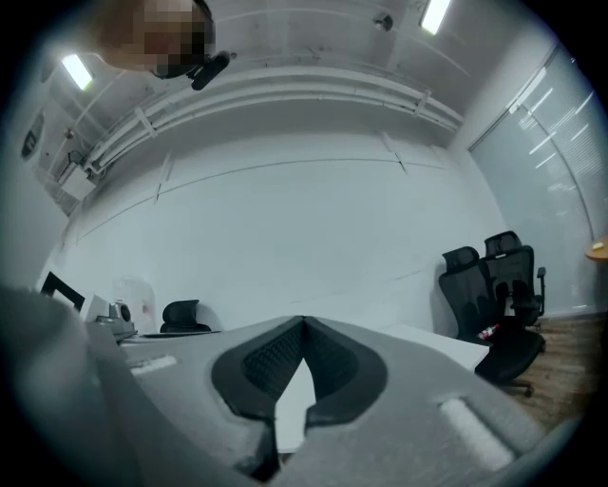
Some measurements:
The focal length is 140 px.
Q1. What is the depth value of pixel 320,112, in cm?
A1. Estimated at 142.4 centimeters.

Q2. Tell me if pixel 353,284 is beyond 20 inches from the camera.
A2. Yep.

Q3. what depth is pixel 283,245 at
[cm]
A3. Depth: 91.9 centimeters.

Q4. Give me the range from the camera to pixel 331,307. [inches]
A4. 32.5 inches from the camera.

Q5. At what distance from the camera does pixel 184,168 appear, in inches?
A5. Close to 42.1 inches.

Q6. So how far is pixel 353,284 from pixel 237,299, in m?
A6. Somewhere around 0.736 meters.

